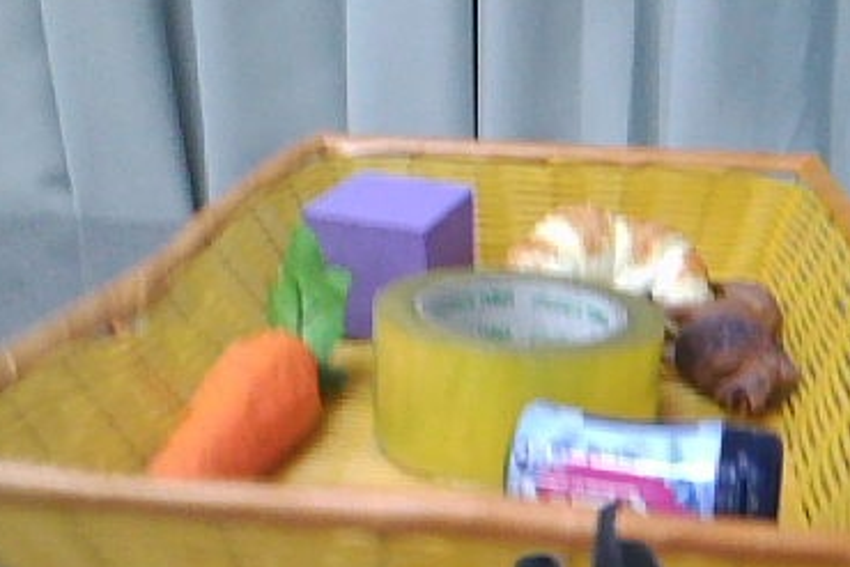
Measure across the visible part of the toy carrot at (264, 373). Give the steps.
True size: about 4.2 cm
Edges: (226, 349), (322, 411)
Size in pixels = sqrt((322 - 226)^2 + (411 - 349)^2) = 114 px
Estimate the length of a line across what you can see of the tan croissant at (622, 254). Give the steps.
True size: about 8.5 cm
Edges: (532, 232), (708, 276)
Size in pixels = sqrt((708 - 532)^2 + (276 - 232)^2) = 181 px
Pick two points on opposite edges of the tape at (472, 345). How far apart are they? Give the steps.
True size: about 10.3 cm
Edges: (376, 369), (658, 393)
Size in pixels = sqrt((658 - 376)^2 + (393 - 369)^2) = 283 px
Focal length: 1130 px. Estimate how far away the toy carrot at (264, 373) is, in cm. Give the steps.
Distance = focal length * true size / size in pixels = 1130 * 4.2 / 114 = 41.6 cm
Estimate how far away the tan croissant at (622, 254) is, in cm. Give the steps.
Distance = focal length * true size / size in pixels = 1130 * 8.5 / 181 = 53.1 cm
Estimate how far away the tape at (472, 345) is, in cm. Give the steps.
Distance = focal length * true size / size in pixels = 1130 * 10.3 / 283 = 41.1 cm
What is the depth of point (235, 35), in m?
0.753
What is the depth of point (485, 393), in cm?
38.4
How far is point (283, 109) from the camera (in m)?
0.775
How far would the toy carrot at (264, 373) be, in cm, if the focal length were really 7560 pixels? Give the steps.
Distance = focal length * true size / size in pixels = 7560 * 4.2 / 114 = 278.5 cm
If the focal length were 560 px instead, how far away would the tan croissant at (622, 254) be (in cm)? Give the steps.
Distance = focal length * true size / size in pixels = 560 * 8.5 / 181 = 26.3 cm
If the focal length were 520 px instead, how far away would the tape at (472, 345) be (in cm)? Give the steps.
Distance = focal length * true size / size in pixels = 520 * 10.3 / 283 = 18.9 cm
